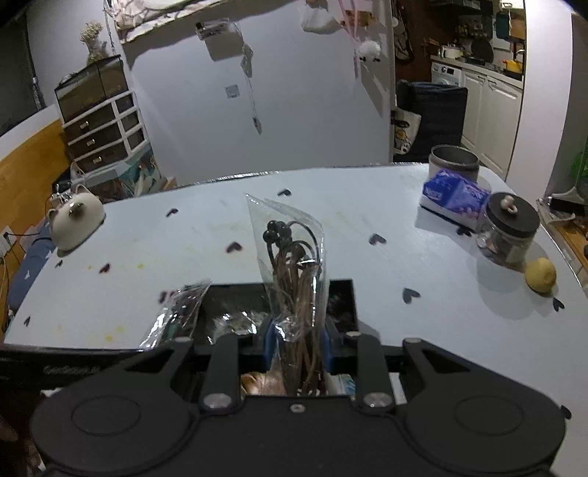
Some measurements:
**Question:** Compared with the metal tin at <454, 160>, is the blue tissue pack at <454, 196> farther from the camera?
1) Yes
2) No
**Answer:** 2)

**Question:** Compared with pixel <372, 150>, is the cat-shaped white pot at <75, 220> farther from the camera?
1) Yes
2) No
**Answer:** 2)

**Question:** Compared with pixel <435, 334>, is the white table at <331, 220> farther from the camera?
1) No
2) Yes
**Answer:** 2)

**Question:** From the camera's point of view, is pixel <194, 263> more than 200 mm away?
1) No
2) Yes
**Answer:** 2)

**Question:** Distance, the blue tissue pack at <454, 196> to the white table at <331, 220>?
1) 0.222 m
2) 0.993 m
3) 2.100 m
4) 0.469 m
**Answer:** 1)

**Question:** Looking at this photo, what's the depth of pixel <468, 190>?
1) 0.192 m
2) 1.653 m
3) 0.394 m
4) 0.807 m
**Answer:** 3)

